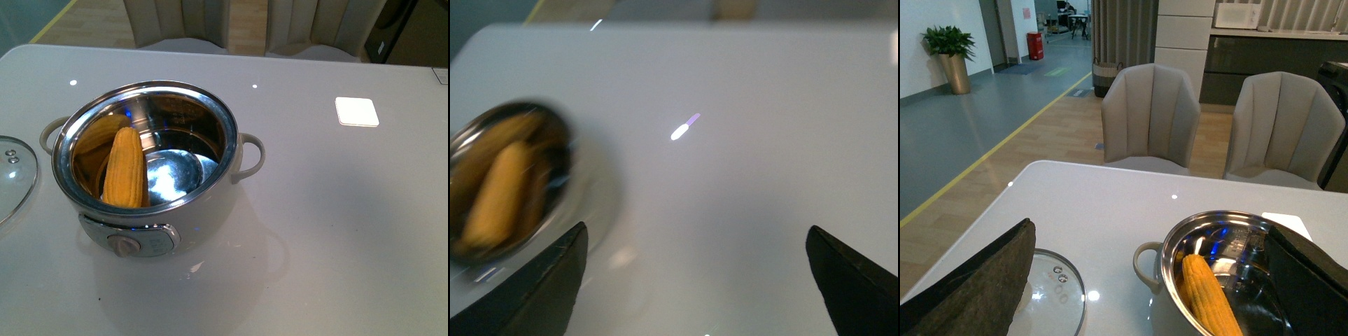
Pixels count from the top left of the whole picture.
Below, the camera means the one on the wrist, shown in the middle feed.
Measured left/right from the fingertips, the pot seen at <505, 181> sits 23.4 centimetres left.
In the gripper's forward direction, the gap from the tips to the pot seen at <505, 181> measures 23.7 centimetres.
